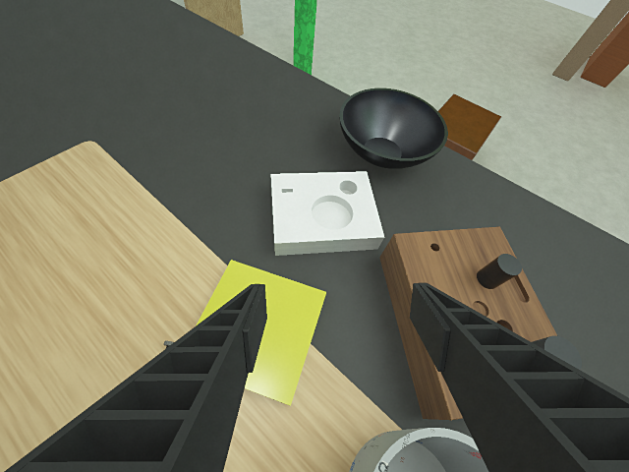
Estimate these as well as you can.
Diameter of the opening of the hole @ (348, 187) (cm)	2.2
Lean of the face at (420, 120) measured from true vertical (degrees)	34
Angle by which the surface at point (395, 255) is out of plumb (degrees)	1
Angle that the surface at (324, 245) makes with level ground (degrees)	89
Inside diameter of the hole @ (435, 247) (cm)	0.9
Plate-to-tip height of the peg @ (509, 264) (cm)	3.3
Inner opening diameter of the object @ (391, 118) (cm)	13.6
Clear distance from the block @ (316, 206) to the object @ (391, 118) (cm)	1.4
